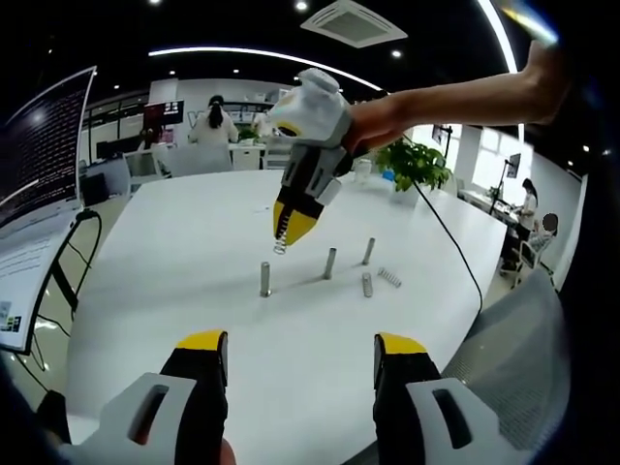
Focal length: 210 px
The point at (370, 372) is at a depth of 20.3 centimetres.
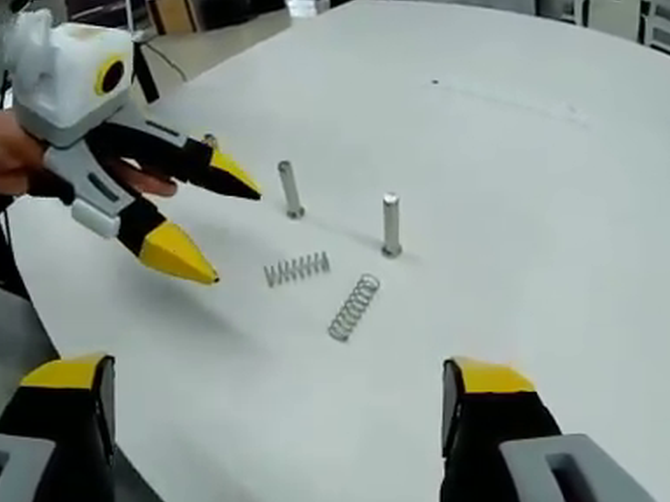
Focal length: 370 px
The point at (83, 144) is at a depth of 18.7 centimetres.
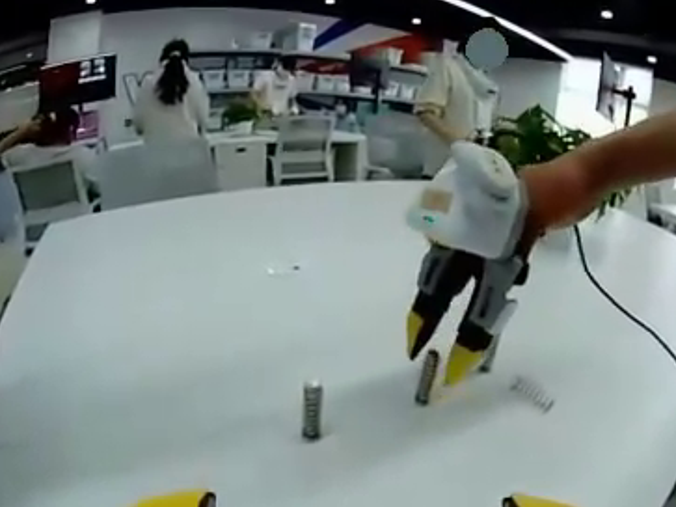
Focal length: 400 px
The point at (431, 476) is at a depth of 27.1 centimetres.
